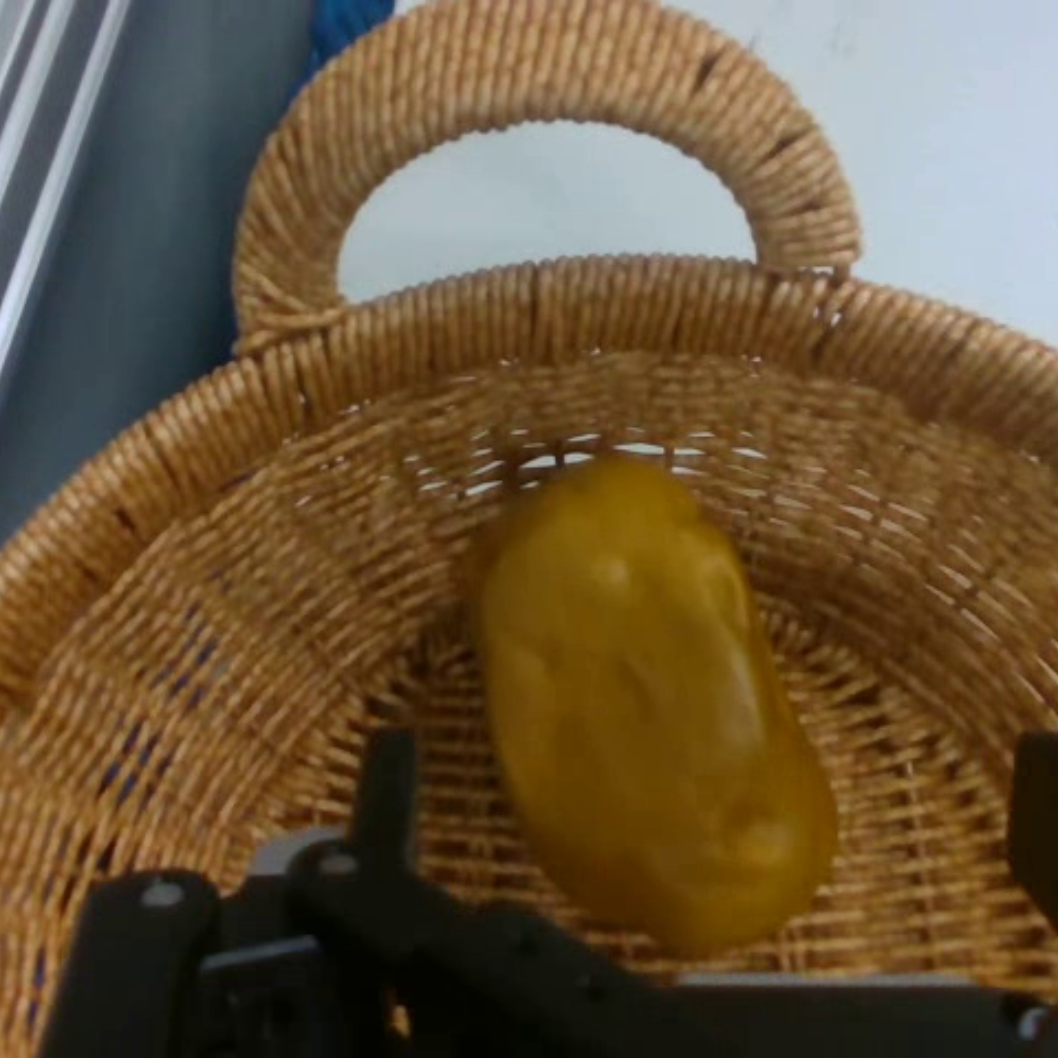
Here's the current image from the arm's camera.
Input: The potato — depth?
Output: about 22.1 cm
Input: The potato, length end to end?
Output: about 8.6 cm
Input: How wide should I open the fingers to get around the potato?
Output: about 5.0 cm
